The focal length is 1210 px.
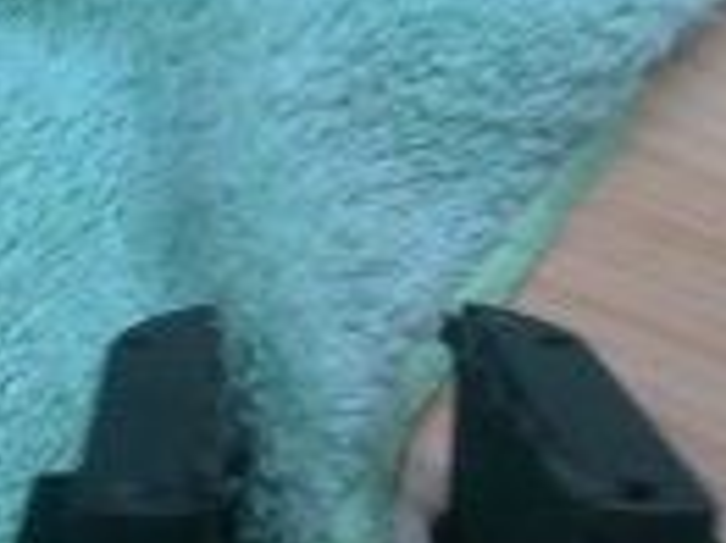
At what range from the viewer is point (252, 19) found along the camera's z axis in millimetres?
124

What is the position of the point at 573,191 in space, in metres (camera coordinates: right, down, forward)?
(0.021, -0.008, 0.124)

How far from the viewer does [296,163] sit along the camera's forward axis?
112mm

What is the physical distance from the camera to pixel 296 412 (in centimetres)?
9.6

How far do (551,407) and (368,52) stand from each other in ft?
0.17

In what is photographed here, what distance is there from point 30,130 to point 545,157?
5.3 centimetres

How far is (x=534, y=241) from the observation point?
11.8cm

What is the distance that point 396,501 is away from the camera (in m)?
0.10

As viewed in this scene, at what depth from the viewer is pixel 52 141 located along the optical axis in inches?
4.92

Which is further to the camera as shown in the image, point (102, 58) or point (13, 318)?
point (102, 58)

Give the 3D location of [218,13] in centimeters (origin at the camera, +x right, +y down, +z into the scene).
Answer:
(-1.5, -2.7, 12.7)

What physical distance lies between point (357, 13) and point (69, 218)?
0.04m

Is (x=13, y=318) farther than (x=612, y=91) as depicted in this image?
No

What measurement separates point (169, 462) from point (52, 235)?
4.7 centimetres

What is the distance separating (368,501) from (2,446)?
31 millimetres

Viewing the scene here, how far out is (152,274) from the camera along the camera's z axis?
11.2 cm

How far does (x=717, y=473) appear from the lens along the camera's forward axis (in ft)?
0.39

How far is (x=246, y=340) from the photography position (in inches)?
3.97

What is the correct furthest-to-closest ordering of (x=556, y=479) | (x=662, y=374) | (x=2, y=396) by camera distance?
(x=662, y=374)
(x=2, y=396)
(x=556, y=479)

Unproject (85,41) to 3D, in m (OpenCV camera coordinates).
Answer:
(-0.031, -0.026, 0.135)

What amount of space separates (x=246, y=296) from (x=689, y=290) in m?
0.05

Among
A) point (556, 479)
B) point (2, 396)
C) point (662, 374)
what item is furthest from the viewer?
point (662, 374)
